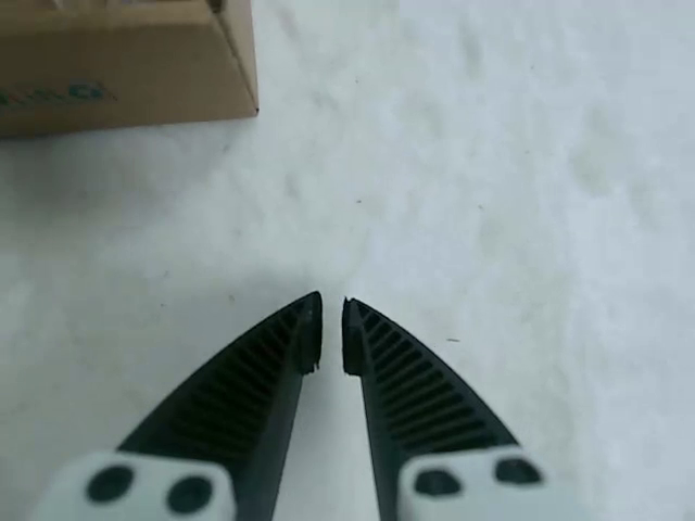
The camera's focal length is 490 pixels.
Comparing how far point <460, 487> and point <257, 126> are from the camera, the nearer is point <460, 487>.
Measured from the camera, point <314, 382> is 15.8 centimetres away.
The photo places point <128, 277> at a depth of 16.3 centimetres.
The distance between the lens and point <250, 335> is 11.8 centimetres.
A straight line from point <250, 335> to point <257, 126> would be 8.5 centimetres long.
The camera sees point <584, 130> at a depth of 17.2 centimetres.
